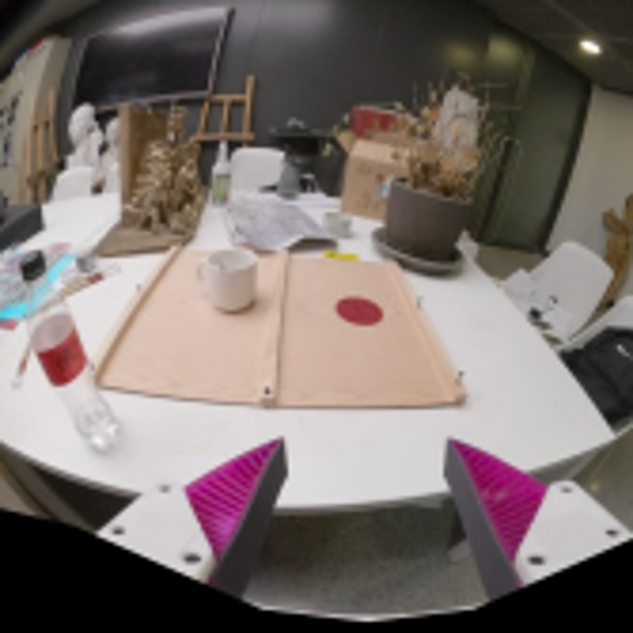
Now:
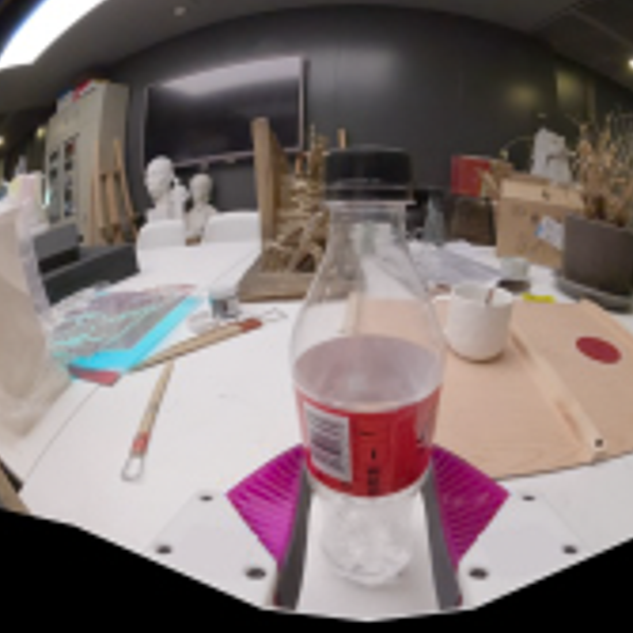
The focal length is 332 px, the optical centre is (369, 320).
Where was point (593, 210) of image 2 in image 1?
[421, 177]
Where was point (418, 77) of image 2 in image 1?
[338, 29]
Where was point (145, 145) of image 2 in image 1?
[76, 92]
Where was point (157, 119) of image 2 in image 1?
[89, 67]
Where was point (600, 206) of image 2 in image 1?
[427, 174]
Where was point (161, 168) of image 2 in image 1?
[83, 115]
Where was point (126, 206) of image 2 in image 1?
[52, 152]
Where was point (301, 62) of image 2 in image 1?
[226, 12]
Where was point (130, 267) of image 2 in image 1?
[36, 225]
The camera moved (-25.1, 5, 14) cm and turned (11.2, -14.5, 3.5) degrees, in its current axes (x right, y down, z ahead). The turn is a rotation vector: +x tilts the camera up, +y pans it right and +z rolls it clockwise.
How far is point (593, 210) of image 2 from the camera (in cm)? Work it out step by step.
In image 1: (421, 177)
Lens distortion: too large to triangulate
Depth ≈ 65.8 cm
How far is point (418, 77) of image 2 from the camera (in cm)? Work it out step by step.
In image 1: (338, 29)
Lens distortion: too large to triangulate
Depth ≈ 212.2 cm
